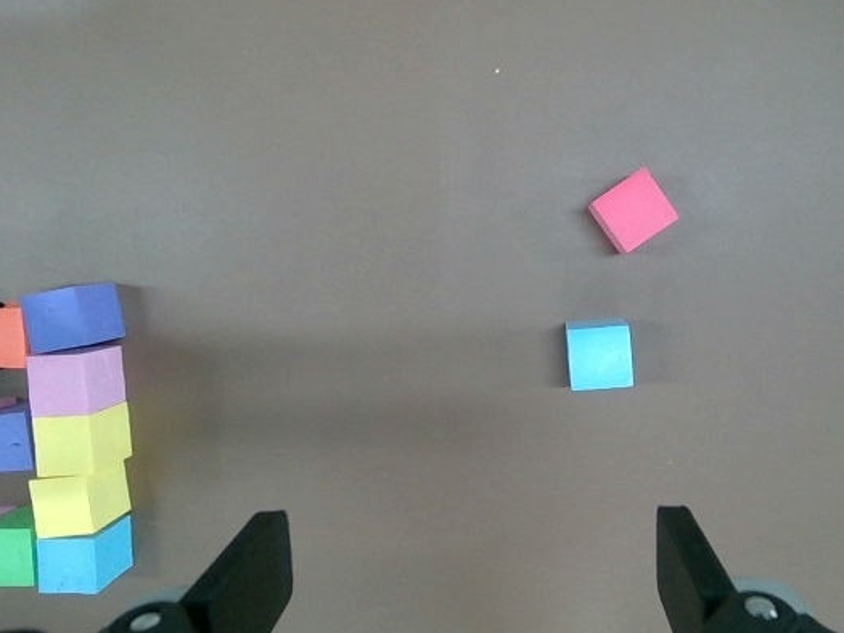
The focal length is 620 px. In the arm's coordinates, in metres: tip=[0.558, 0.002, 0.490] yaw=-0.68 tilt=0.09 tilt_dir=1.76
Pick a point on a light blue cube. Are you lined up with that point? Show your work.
Light blue cube: at (598, 343)
Going straight down, the gripper lands at: (533, 322)
Offset right in the picture ≈ 0.065 m
Offset up in the picture ≈ -0.015 m
Picture right, in the arm's axes = (cos(yaw), sin(yaw)) = (cos(-0.68), sin(-0.68)) = (0.778, -0.629)
Picture up, in the arm's axes = (-sin(yaw), cos(yaw)) = (0.629, 0.778)
Move = offset right · picture right + offset up · picture up = 0.065 · (0.778, -0.629) + (-0.015) · (0.629, 0.778) = (0.041, -0.053) m
Target = tip + move = (0.558, 0.002) + (0.041, -0.053) = (0.599, -0.051) m
Length of the move = √(0.041² + (-0.053)²) = 0.067 m
Lined up (within 0.02 m)? 0.067 ≥ 0.02, so no
